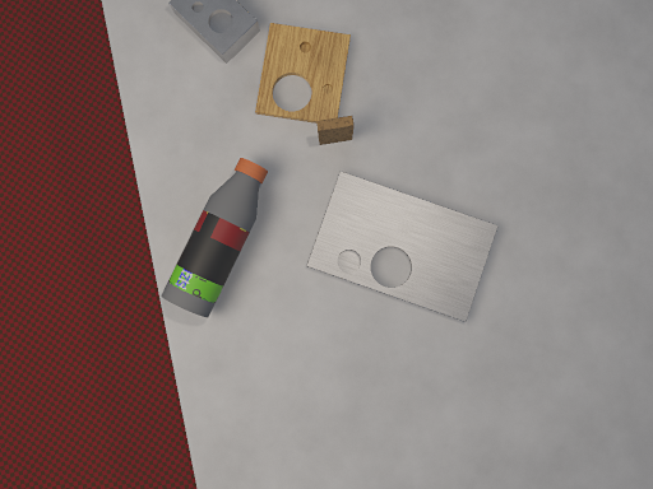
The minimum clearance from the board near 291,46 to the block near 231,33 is 0.01 m.
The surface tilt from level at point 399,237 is 0 deg.
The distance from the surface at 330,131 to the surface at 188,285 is 0.19 m.
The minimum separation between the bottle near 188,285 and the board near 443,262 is 0.06 m.
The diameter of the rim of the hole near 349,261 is 0.02 m.
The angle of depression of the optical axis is 86 deg.
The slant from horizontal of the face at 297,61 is 0 deg.
